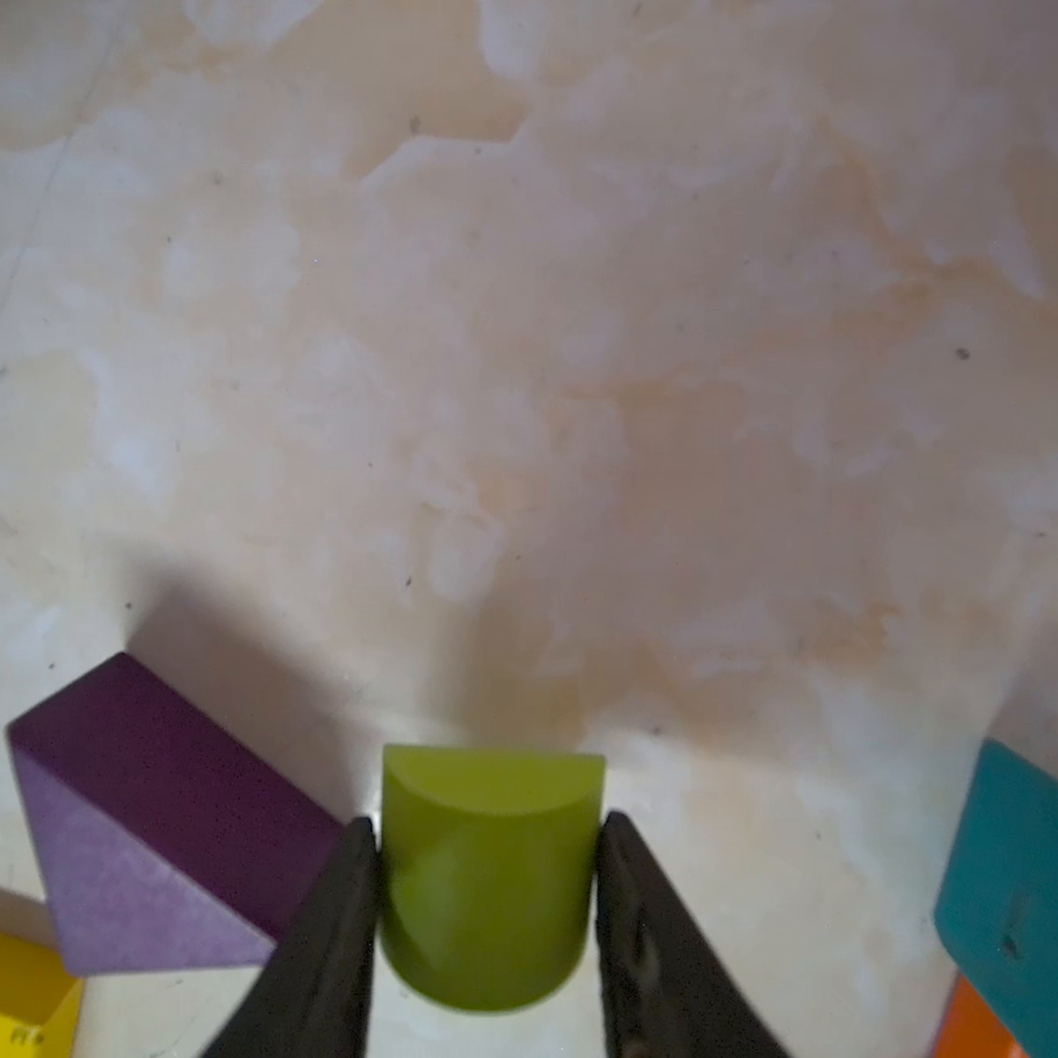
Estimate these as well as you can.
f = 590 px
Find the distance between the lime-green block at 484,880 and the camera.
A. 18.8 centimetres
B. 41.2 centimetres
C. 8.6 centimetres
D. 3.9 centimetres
C
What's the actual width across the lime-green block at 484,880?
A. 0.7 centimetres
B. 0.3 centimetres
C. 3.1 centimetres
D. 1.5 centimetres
C
